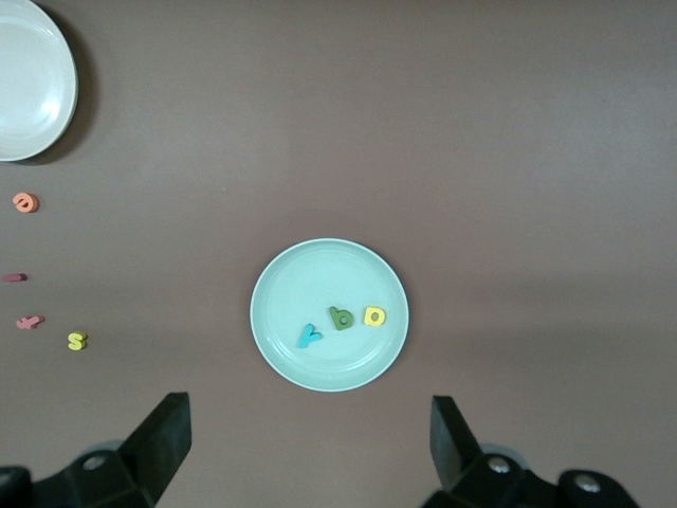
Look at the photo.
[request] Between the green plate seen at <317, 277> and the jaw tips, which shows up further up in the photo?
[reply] The green plate seen at <317, 277> is further up in the photo.
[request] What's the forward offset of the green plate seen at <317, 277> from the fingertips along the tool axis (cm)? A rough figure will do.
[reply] 36cm in the pointing direction.
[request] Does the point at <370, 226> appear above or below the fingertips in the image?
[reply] In the image, the point at <370, 226> is above the fingertips.
